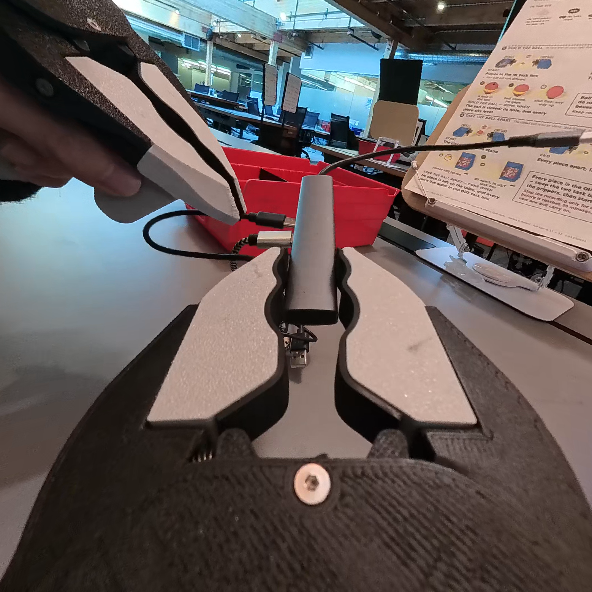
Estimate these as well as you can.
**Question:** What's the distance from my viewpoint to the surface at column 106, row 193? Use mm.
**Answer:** 152 millimeters

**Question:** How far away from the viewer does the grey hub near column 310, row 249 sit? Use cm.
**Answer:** 14.0 centimeters

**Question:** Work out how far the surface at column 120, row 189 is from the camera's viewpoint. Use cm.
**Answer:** 14.6 centimeters

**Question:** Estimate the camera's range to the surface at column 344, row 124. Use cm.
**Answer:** 413.2 centimeters

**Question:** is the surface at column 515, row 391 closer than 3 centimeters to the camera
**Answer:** no

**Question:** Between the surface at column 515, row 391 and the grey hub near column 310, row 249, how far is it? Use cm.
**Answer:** 9.4 centimeters

